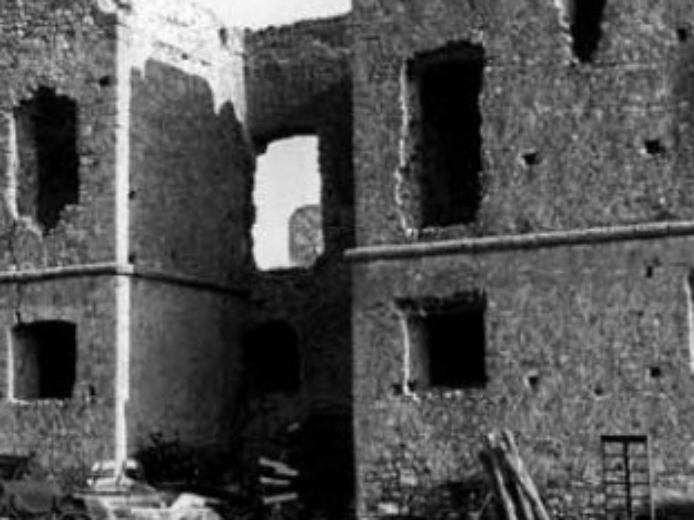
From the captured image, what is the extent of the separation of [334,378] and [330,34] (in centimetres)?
519

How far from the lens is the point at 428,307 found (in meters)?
17.5

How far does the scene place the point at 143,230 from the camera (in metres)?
20.0

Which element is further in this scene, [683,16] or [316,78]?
[316,78]

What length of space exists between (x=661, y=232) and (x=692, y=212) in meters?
0.39

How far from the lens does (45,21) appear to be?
804 inches

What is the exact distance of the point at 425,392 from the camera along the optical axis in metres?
17.2

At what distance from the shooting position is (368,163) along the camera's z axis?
58.5 feet

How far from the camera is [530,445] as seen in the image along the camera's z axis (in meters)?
16.4

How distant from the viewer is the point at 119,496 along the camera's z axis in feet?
59.1

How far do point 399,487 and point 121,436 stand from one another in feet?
13.5

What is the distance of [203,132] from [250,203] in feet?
4.95

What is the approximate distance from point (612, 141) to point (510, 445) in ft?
12.9

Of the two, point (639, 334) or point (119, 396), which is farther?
point (119, 396)

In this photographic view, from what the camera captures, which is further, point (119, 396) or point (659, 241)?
point (119, 396)

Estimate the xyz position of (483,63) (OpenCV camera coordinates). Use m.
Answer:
(1.64, -2.35, 17.62)

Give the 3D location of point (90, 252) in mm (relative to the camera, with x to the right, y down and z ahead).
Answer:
(-3443, -104, 19705)

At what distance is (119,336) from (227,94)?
466 cm

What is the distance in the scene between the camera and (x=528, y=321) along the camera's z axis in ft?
54.6

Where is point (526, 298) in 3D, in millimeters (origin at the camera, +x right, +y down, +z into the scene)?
(2028, 441, 16678)

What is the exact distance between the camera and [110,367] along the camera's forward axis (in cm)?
1929
